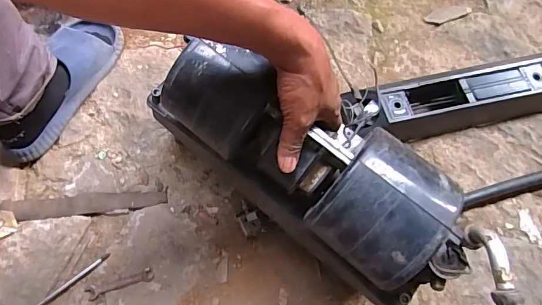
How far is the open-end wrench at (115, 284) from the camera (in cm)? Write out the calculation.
Edge pixels: (88, 294), (153, 272)
True size parallel to the image plane ≈ 10.2 cm
Apparent size = √((153 - 88)² + (294 - 272)²) = 69 px
Focal length ≈ 420 px
Distance from the camera = focal length · true size / apparent size = 420 · 10.2 / 69 = 62.1 cm
